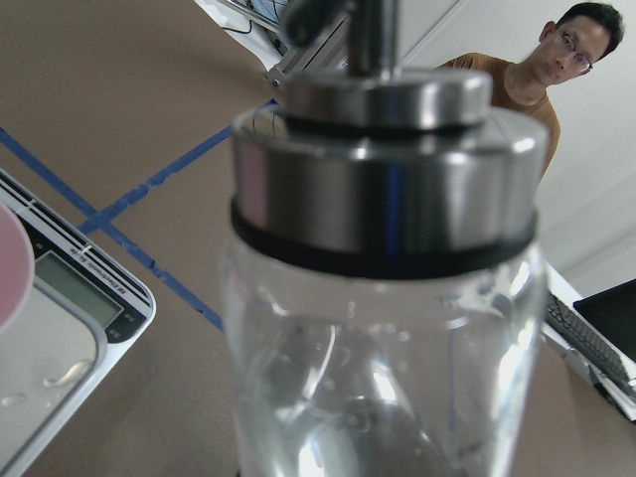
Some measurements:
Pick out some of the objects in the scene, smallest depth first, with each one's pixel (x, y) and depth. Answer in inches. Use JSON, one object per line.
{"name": "pink bowl", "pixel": [17, 266], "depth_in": 6.1}
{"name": "digital kitchen scale", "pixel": [82, 311], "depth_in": 9.7}
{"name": "blue tape", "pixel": [6, 139], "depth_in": 12.7}
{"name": "blue tape", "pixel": [131, 247], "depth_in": 13.2}

